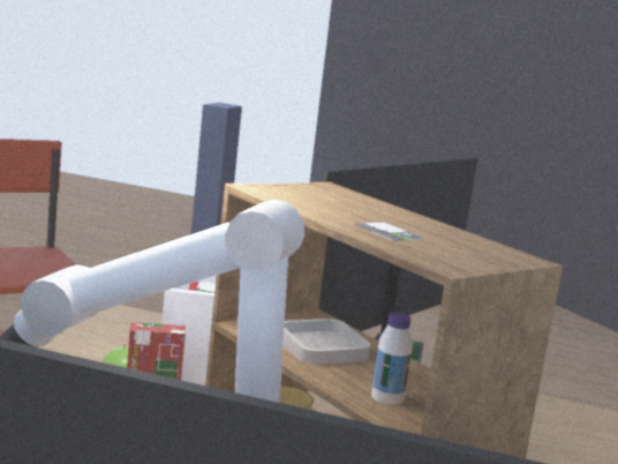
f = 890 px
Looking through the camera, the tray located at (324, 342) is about 1389 mm away.
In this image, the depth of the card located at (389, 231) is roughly 1205 mm.
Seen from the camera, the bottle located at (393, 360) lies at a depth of 1183 mm.
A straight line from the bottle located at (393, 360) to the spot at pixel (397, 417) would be 74 mm long.
